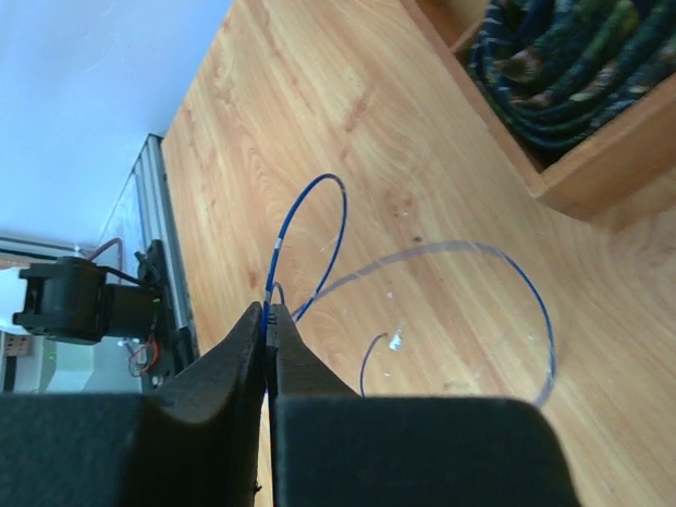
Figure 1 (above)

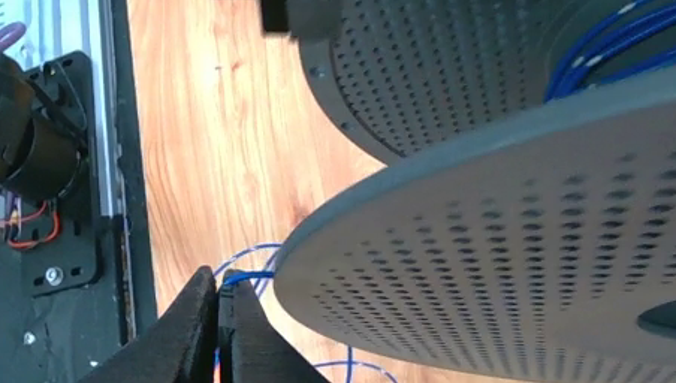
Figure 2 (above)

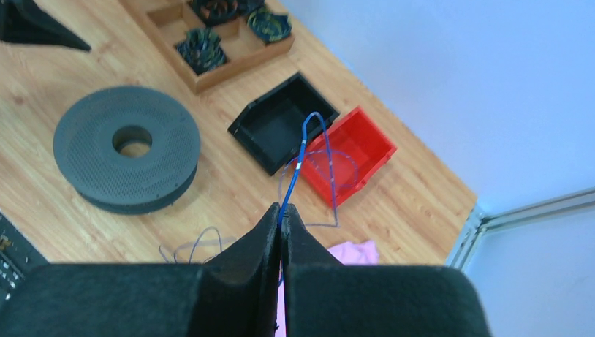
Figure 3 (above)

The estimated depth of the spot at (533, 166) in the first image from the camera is seven inches.
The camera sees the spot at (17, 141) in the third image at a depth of nineteen inches.
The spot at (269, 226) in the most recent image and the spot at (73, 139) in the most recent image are eighteen inches apart.
